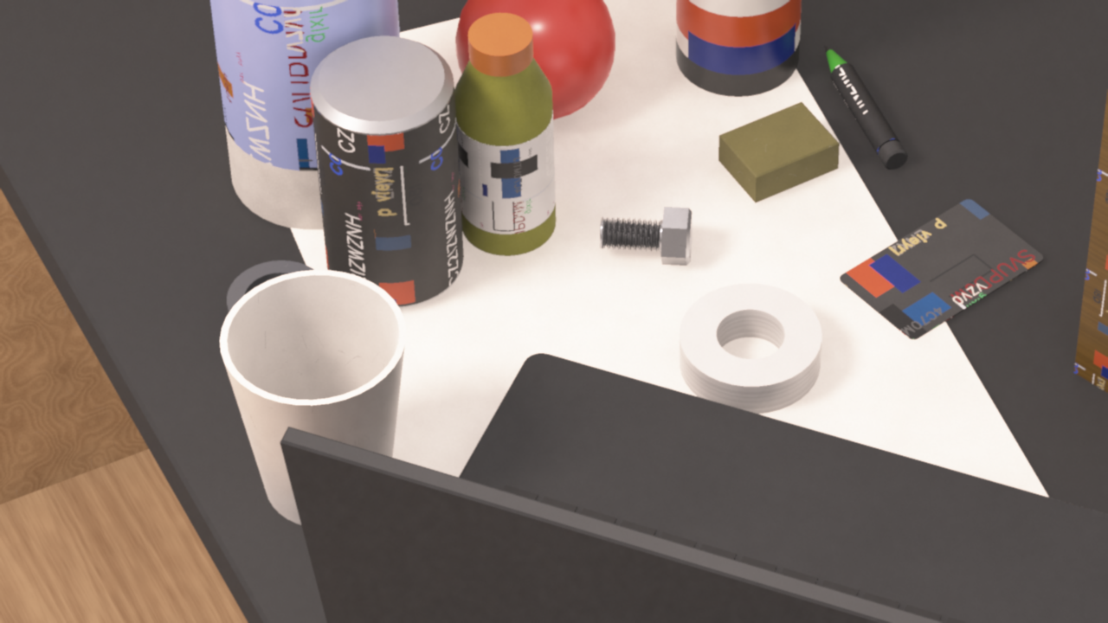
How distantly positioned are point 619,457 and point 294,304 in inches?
6.41

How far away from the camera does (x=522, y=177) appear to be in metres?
1.715

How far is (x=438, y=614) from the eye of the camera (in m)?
1.474

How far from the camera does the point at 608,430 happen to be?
1.655 metres

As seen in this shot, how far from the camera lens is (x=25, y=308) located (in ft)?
8.033

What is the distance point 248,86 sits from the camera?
5.610 ft

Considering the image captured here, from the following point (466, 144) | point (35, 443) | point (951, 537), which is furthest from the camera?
point (35, 443)

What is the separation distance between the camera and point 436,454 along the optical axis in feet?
5.456

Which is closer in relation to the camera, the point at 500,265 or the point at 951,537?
the point at 951,537

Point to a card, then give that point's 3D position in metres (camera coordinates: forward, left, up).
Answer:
(941, 269), at (1.737, -0.186, 0.020)

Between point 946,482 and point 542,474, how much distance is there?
0.597 ft

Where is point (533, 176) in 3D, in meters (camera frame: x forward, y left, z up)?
(1.718, 0.010, 0.064)

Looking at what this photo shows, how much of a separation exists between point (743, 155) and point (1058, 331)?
17.9 centimetres

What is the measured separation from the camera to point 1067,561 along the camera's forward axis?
159.5 centimetres

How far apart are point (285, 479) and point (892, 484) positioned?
272mm

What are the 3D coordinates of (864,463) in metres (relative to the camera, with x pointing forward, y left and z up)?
(1.638, -0.140, -0.069)

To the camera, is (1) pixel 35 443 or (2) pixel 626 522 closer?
(2) pixel 626 522

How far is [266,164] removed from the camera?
5.717 feet
